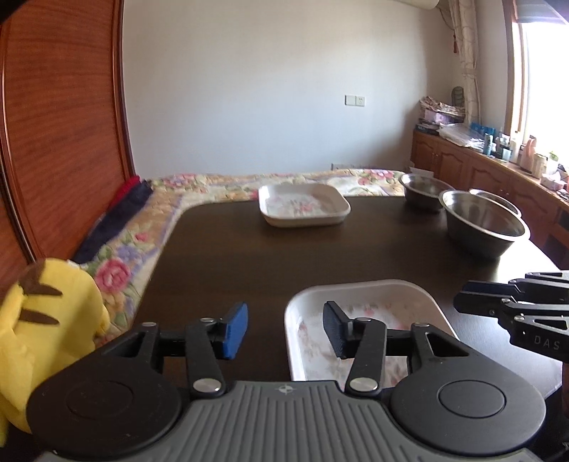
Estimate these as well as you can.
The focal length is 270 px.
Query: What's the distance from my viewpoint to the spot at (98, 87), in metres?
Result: around 0.698 m
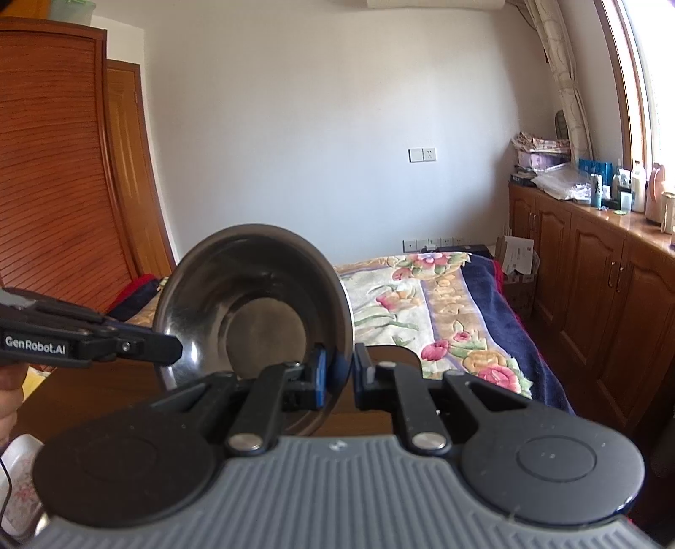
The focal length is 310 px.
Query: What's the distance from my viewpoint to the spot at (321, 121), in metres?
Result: around 1.785 m
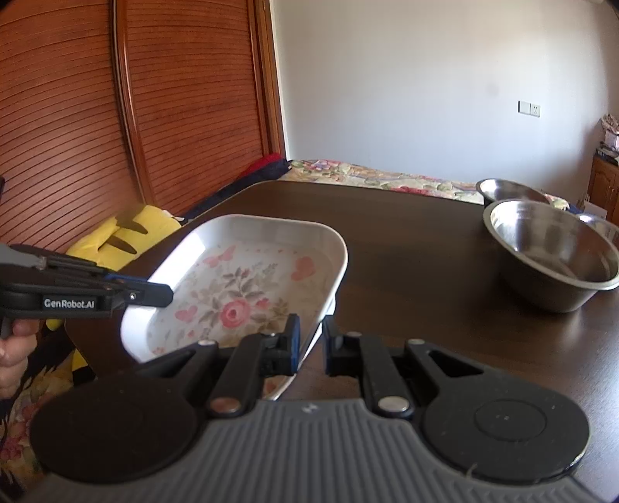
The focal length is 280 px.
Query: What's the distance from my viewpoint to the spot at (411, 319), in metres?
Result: around 0.229 m
